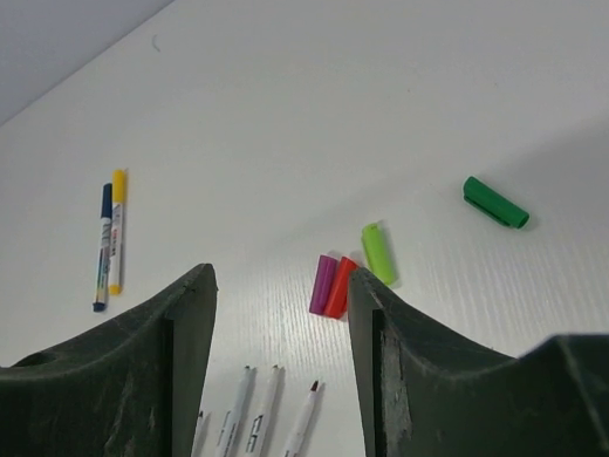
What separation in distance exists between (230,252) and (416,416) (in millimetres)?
328

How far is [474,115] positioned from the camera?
1.004ft

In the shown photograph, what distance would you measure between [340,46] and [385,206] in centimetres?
16.2

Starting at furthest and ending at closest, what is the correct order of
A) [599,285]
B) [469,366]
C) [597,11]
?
1. [597,11]
2. [599,285]
3. [469,366]

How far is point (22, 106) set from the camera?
69.9 centimetres

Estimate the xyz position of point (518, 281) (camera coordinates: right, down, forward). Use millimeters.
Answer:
(120, 30, 259)

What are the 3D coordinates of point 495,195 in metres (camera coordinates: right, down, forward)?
(0.113, -0.020, 0.273)

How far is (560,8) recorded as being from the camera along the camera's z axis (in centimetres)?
29.9

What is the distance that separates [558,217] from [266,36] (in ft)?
1.047

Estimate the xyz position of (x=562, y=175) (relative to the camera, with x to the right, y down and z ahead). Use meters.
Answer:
(0.149, -0.031, 0.265)

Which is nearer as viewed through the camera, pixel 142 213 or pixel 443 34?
pixel 443 34

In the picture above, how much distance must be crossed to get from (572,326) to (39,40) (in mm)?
676

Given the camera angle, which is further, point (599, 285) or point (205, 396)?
point (205, 396)

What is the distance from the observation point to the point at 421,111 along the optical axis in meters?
0.329

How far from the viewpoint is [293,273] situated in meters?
0.341

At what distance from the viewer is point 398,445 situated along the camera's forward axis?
72mm

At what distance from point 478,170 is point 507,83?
6.3 centimetres

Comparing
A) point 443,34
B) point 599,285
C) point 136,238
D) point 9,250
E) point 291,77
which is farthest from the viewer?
point 9,250

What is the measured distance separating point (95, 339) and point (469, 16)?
0.343m

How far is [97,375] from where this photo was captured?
0.216ft

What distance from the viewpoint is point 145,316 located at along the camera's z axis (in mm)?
100

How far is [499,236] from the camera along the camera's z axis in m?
0.272

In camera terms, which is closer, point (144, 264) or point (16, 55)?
point (144, 264)
